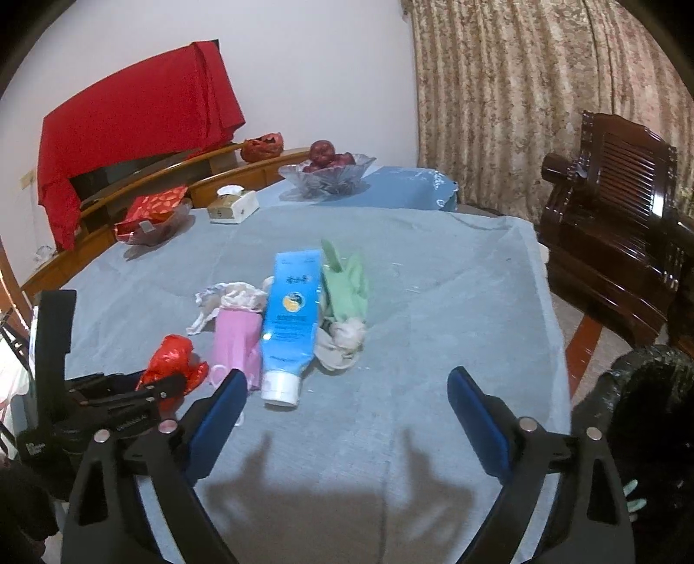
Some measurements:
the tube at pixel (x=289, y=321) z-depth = 0.221 m
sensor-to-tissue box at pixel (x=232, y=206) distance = 0.563 m
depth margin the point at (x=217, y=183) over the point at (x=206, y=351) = 0.885 m
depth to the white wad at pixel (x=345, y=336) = 0.213 m
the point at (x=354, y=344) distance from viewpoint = 0.214 m
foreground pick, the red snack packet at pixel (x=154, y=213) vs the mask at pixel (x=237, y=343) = the mask
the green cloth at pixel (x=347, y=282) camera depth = 0.252 m
